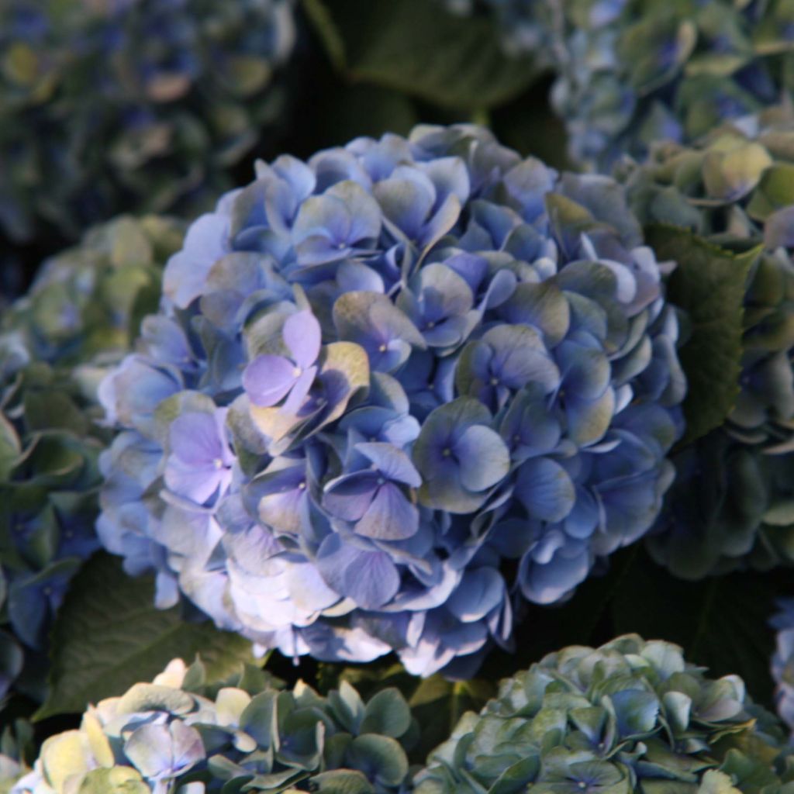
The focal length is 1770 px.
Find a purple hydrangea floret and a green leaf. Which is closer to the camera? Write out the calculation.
Purple hydrangea floret: at (396, 399), depth ≈ 49.6 cm
Green leaf: at (707, 320), depth ≈ 56.1 cm
Compare the depths: 49.6 < 56.1
Closer to the camera: purple hydrangea floret
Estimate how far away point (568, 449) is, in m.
0.514
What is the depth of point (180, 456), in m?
0.527
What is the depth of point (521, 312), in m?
0.520
